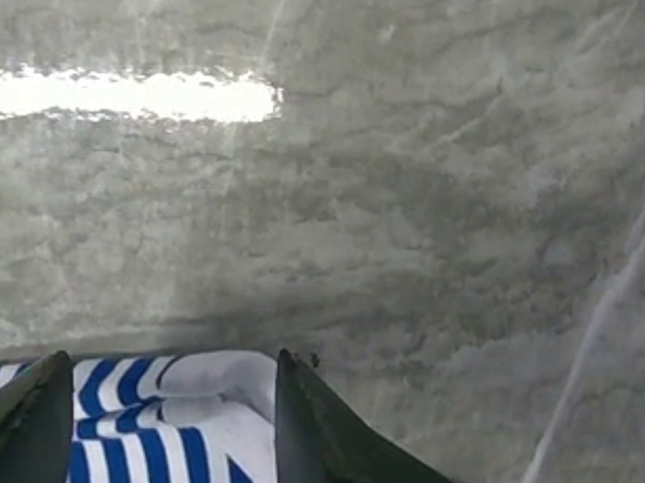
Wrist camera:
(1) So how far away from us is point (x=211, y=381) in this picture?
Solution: 17.2 cm
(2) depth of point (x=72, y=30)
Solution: 16.5 cm
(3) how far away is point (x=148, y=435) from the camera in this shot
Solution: 17.8 cm
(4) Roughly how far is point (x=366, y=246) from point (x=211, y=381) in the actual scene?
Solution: 4.3 cm
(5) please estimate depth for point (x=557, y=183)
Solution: 15.9 cm
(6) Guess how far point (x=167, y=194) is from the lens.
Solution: 16.9 cm
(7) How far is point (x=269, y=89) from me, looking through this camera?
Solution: 16.2 cm
